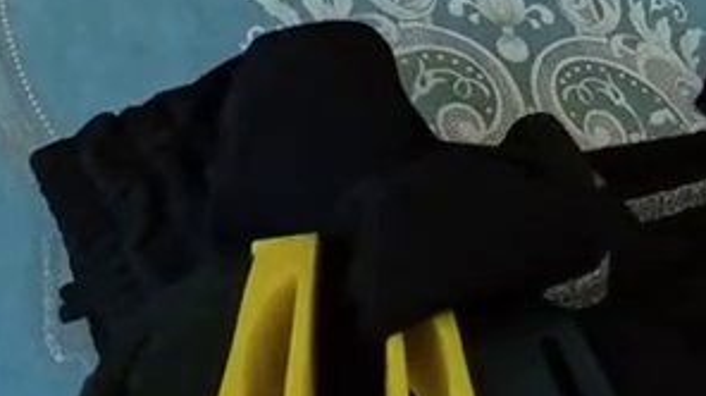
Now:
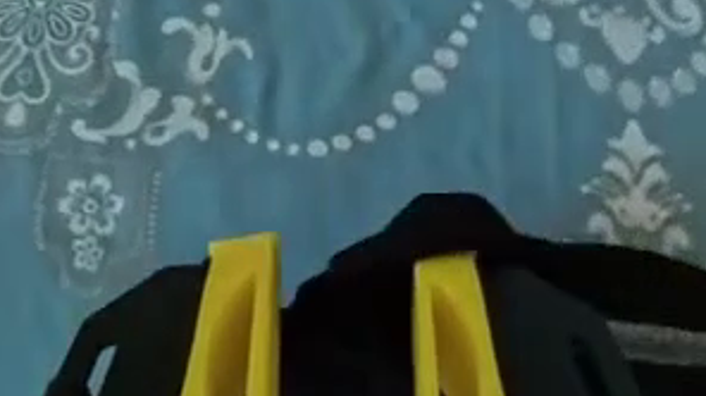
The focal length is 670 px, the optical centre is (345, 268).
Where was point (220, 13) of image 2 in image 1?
out of view
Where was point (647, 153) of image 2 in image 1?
out of view
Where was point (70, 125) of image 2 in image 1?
out of view
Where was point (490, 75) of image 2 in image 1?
out of view
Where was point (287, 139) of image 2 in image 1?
out of view
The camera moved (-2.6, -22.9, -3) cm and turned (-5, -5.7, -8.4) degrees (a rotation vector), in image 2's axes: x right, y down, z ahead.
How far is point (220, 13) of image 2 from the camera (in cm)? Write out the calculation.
Match in image 1: out of view, so can't triangulate
Depth by eye ≈ 37.2 cm
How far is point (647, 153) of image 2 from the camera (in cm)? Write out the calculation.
Match in image 1: out of view, so can't triangulate
Depth by eye ≈ 37.5 cm
